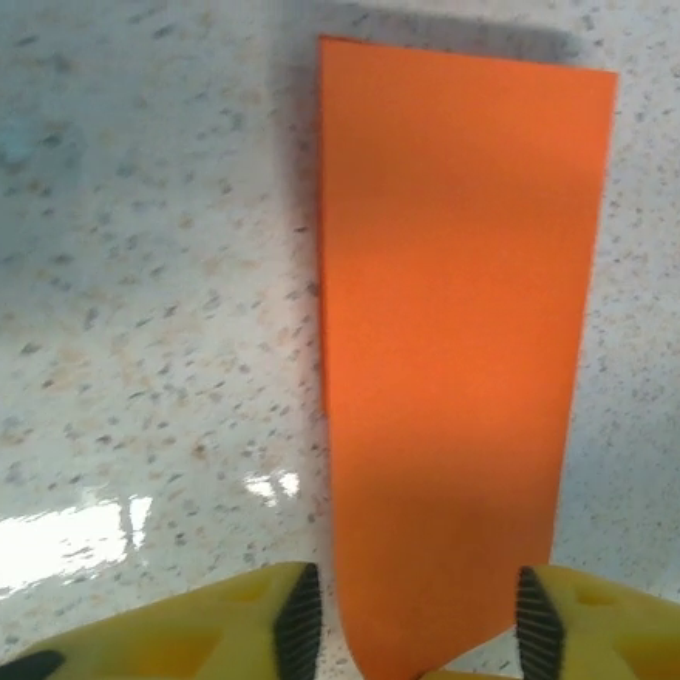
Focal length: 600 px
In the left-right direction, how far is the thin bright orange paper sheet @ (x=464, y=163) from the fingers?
The lateral move that lines the hand up with the thin bright orange paper sheet @ (x=464, y=163) is 1.1cm right.

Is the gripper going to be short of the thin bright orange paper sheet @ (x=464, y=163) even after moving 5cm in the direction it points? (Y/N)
Y.

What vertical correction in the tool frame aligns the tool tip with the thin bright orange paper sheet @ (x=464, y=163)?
In the tool frame, the up-or-down offset from the tool line to the thin bright orange paper sheet @ (x=464, y=163) is 4.9cm up.

